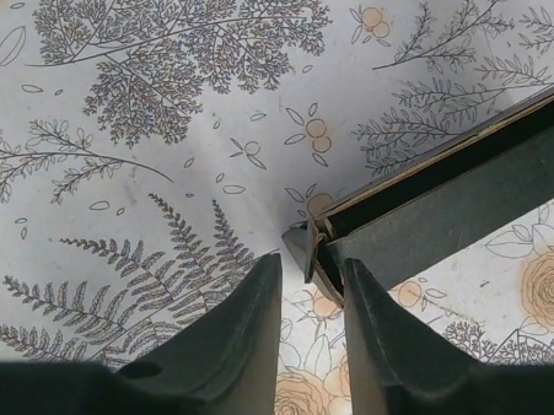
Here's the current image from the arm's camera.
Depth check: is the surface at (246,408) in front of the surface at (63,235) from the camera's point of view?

Yes

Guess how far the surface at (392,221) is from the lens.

About 16.7 centimeters

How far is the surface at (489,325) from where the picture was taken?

About 25.4 centimeters

